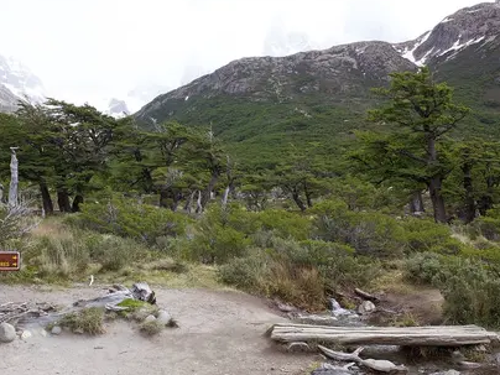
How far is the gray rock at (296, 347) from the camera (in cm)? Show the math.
Opposite edges: (285, 347), (310, 346)
Physical span ≈ 40.1 cm
Span in pixels = √((310 - 285)² + (347 - 346)²) = 25 px
Focal length ≈ 420 px
Distance from the camera = focal length × physical span / span in pixels = 420 × 40.1 / 25 = 673.7 cm
